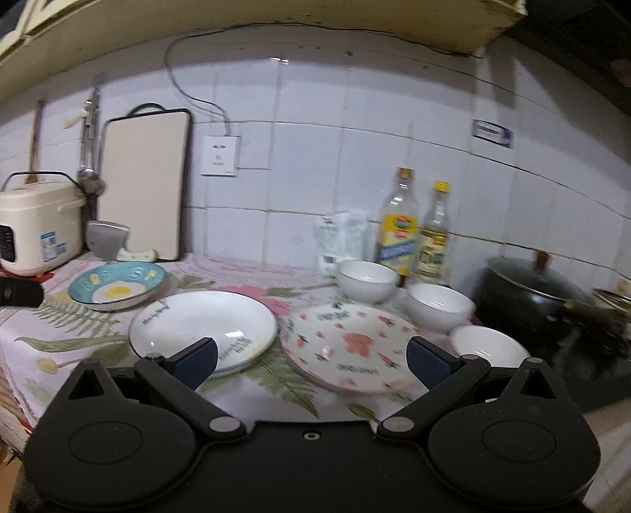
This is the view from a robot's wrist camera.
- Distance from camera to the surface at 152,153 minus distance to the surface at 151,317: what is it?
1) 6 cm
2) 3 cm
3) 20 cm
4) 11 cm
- 3)
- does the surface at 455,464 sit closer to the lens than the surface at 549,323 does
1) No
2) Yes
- 2)
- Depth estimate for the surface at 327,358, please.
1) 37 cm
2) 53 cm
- 1)
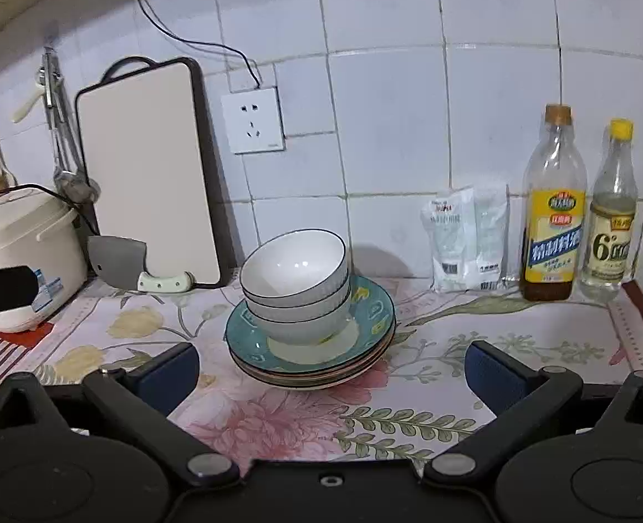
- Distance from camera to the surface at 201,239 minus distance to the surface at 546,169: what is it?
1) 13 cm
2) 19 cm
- 2)
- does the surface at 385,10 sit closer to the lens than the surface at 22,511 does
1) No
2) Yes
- 1)
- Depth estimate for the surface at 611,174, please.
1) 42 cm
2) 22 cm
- 1)
